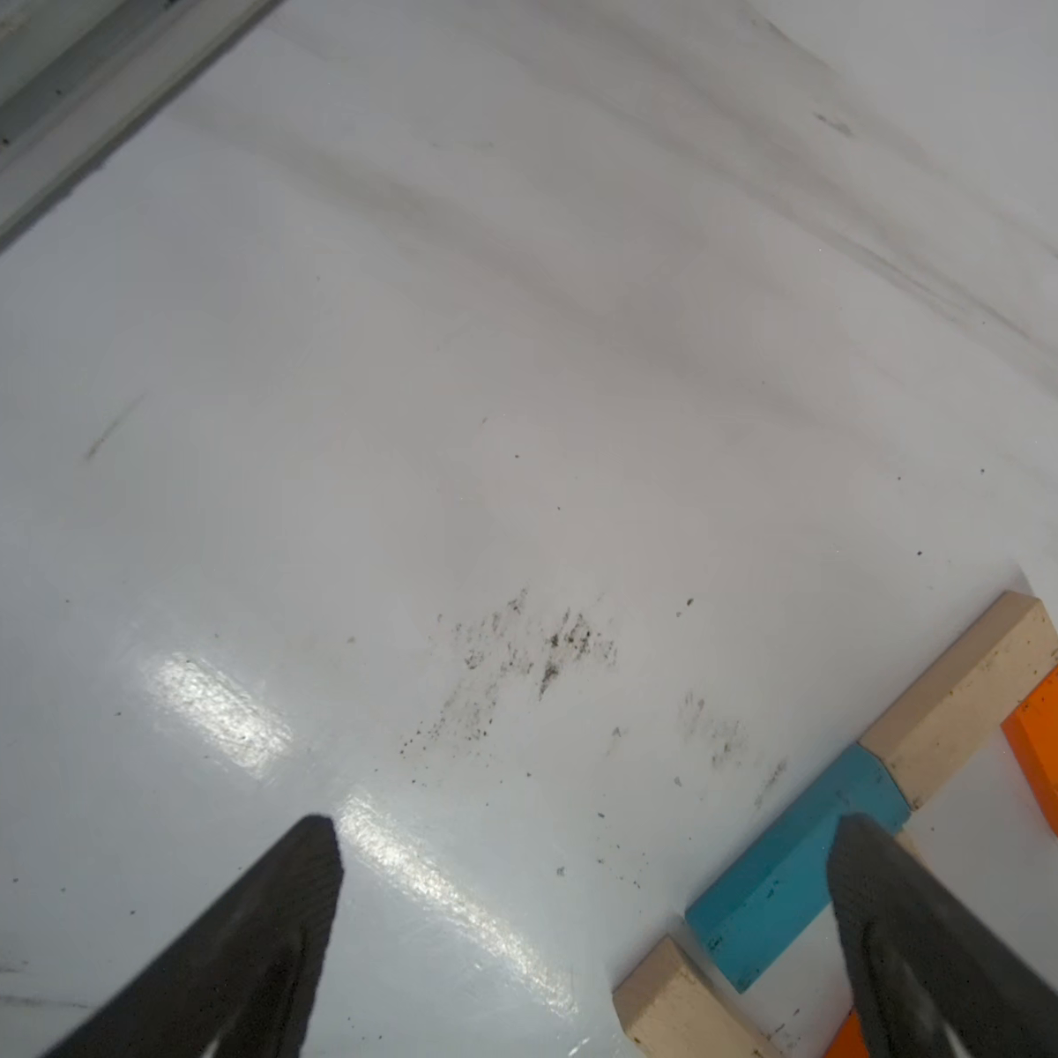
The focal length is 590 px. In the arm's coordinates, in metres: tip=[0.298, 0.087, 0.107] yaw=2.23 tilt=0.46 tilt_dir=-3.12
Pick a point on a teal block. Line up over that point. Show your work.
Teal block: at (763, 901)
Where the gripper would land: (500, 651)
Offset right in the image ≈ 0.090 m
Offset up in the image ≈ -0.090 m
Image right, in the arm's axes = (cos(yaw), sin(yaw)) = (cos(2.23), sin(2.23)) = (-0.612, 0.790)
Image up, in the arm's axes = (-sin(yaw), cos(yaw)) = (-0.790, -0.612)
Move = offset right × image right + offset up × image up = 0.090 × (-0.612, 0.790) + (-0.090) × (-0.790, -0.612) = (0.016, 0.126) m
Target = tip + move = (0.298, 0.087) + (0.016, 0.126) = (0.314, 0.213) m
Length of the move = √(0.016² + 0.126²) = 0.127 m
Already lined up (within 0.02 m)? 0.127 ≥ 0.02, so no
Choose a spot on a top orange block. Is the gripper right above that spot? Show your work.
Top orange block: at (1050, 733)
Where the gripper would land: (500, 651)
Offset right in the image ≈ 0.222 m
Offset up in the image ≈ -0.048 m
Image right, in the arm's axes = (cos(yaw), sin(yaw)) = (cos(2.23), sin(2.23)) = (-0.612, 0.790)
Image up, in the arm's axes = (-sin(yaw), cos(yaw)) = (-0.790, -0.612)
Move = offset right × image right + offset up × image up = 0.222 × (-0.612, 0.790) + (-0.048) × (-0.790, -0.612) = (-0.098, 0.205) m
Target = tip + move = (0.298, 0.087) + (-0.098, 0.205) = (0.200, 0.292) m
Length of the move = √((-0.098)² + 0.205²) = 0.227 m
Lined up (within 0.02 m)? 0.227 ≥ 0.02, so no
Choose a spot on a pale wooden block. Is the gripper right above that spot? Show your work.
Pale wooden block: at (957, 703)
Where the gripper would land: (500, 651)
Offset right in the image ≈ 0.171 m
Offset up in the image ≈ -0.030 m
Image right, in the arm's axes = (cos(yaw), sin(yaw)) = (cos(2.23), sin(2.23)) = (-0.612, 0.790)
Image up, in the arm's axes = (-sin(yaw), cos(yaw)) = (-0.790, -0.612)
Move = offset right × image right + offset up × image up = 0.171 × (-0.612, 0.790) + (-0.030) × (-0.790, -0.612) = (-0.081, 0.153) m
Target = tip + move = (0.298, 0.087) + (-0.081, 0.153) = (0.217, 0.240) m
Length of the move = √((-0.081)² + 0.153²) = 0.173 m
Lined up (within 0.02 m)? 0.173 ≥ 0.02, so no
